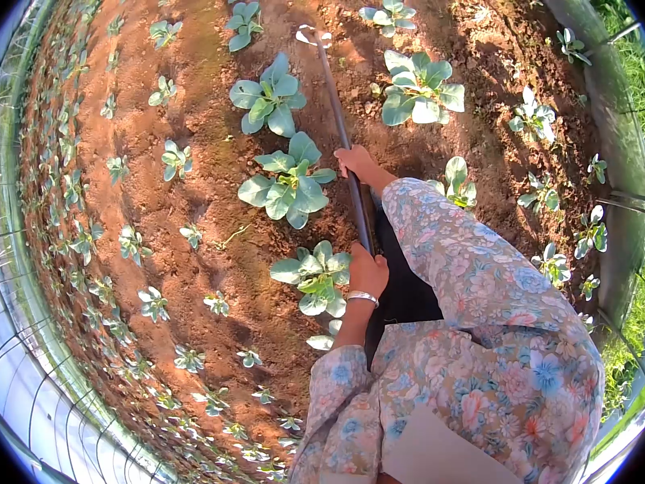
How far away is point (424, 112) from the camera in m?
0.794

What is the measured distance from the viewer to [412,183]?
37.9 cm

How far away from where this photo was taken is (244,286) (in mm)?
1327

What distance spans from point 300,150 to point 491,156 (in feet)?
3.165

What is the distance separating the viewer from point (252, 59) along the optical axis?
97.6 centimetres

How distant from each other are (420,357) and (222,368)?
5.808 ft

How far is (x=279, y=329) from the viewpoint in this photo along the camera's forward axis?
1412 millimetres

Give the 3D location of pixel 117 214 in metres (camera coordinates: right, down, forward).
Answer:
(-1.546, -0.183, 1.383)

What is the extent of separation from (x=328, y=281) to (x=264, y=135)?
0.758m

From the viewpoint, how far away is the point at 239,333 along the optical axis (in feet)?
4.662

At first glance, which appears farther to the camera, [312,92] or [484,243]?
[312,92]

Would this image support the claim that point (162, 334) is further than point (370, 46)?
Yes

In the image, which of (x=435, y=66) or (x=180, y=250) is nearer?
(x=435, y=66)

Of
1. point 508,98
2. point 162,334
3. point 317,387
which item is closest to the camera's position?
point 317,387

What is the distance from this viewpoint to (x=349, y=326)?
1.315ft

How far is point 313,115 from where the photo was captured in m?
1.031

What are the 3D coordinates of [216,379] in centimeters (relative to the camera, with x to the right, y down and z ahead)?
(-79.1, 104.3, 152.1)

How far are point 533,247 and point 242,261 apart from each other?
1642mm

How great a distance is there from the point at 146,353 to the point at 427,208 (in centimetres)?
244.5

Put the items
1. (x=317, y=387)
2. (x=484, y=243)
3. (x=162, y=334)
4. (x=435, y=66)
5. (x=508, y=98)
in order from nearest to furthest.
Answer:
(x=484, y=243), (x=317, y=387), (x=435, y=66), (x=508, y=98), (x=162, y=334)

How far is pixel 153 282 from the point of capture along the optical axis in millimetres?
1407

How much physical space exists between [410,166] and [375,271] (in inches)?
32.38

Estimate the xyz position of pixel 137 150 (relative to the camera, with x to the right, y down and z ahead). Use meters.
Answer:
(-1.222, -0.589, 1.208)
